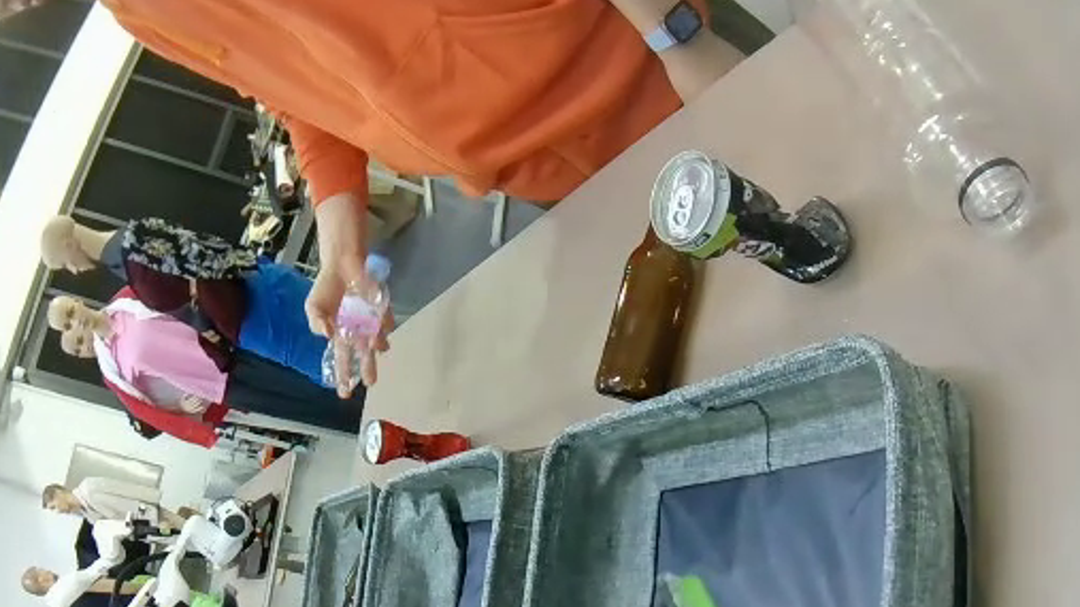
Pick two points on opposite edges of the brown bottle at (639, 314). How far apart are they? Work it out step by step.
Physical span ≈ 5.4 cm
Opposite edges: (614, 308), (682, 326)
Span in the image = sqrt((682 - 614)^2 + (326 - 308)^2) = 70 px
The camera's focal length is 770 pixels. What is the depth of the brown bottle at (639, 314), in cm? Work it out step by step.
Distance = focal length * physical span / span in the image = 770 * 5.4 / 70 = 59.4 cm
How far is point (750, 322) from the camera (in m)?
0.504
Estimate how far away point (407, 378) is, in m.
1.163
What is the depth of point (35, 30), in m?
4.929
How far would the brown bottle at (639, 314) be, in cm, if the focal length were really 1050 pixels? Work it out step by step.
Distance = focal length * physical span / span in the image = 1050 * 5.4 / 70 = 81.0 cm
